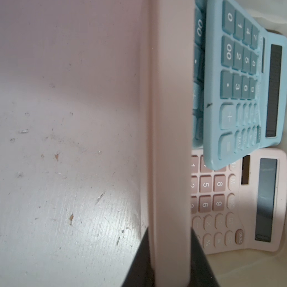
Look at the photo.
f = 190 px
How far are you from the blue calculator at (245, 75)? Measure from the fingertips. In centimetres, please. A rough figure will do.
12 cm
